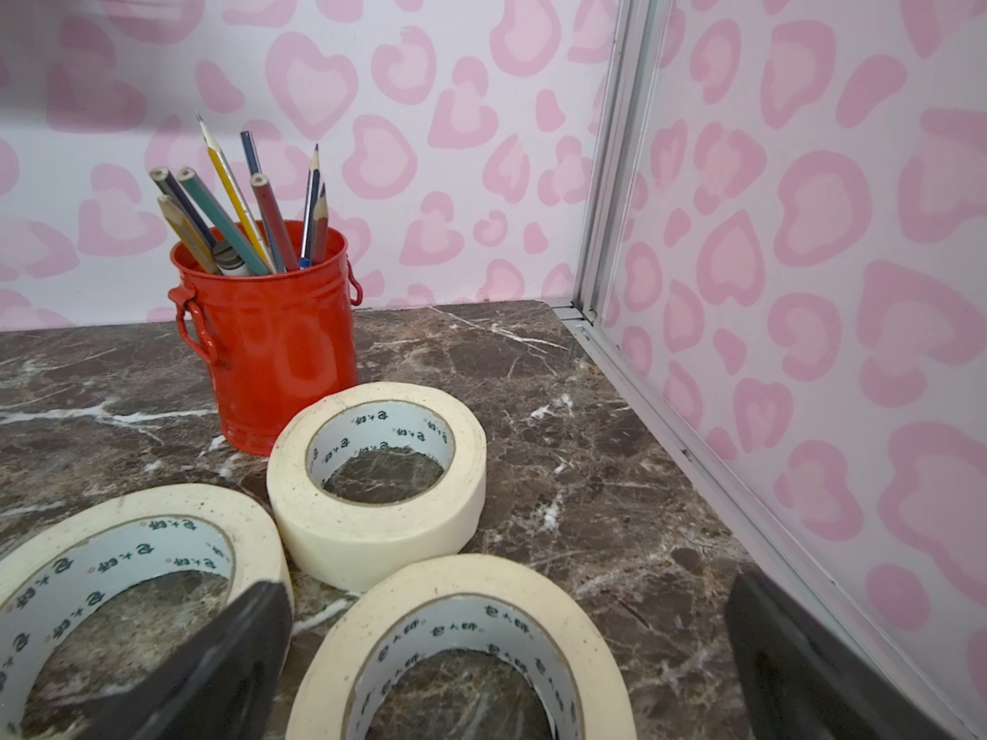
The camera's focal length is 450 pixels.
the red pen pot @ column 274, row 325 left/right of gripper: left
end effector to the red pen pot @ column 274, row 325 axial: 16 cm
